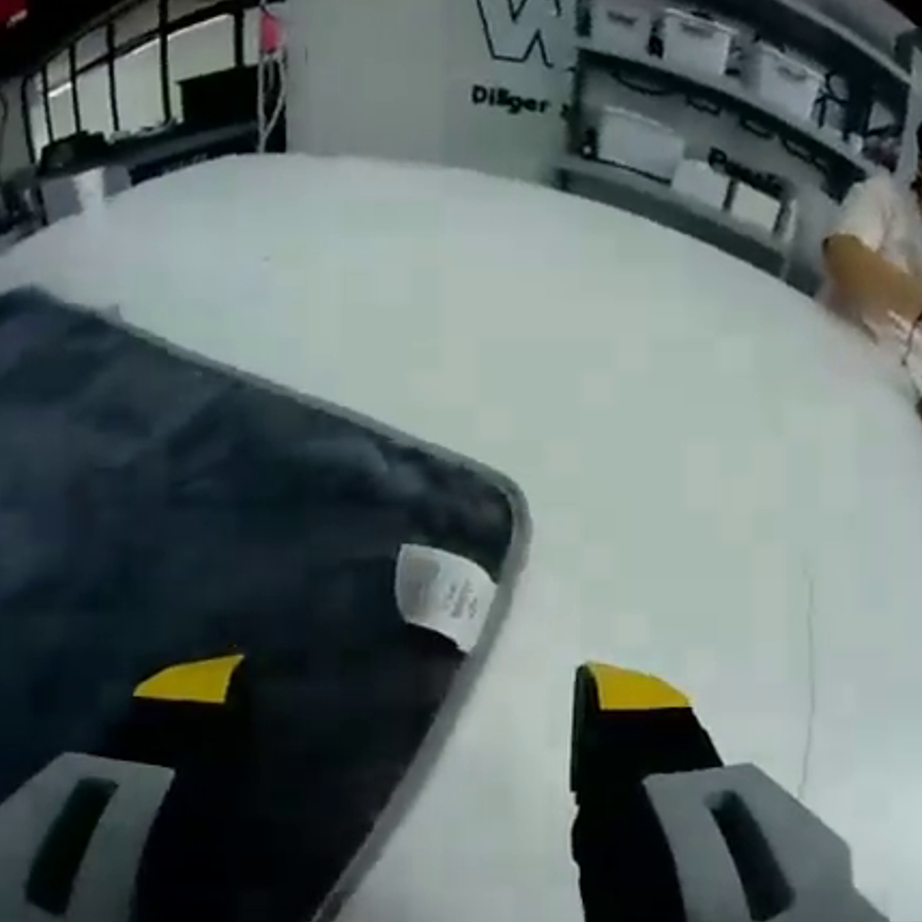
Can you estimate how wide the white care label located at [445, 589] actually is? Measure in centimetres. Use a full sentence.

The physical width of the white care label located at [445, 589] comes out to 3.8 cm.

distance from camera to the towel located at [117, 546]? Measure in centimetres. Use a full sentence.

The distance from the camera to the towel located at [117, 546] is 17.8 cm.

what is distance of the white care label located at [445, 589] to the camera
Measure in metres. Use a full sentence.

The white care label located at [445, 589] appears at a camera distance of 0.159 m.

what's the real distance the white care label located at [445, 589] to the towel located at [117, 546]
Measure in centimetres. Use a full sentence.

The white care label located at [445, 589] and the towel located at [117, 546] sit about 14.9 cm from each other.

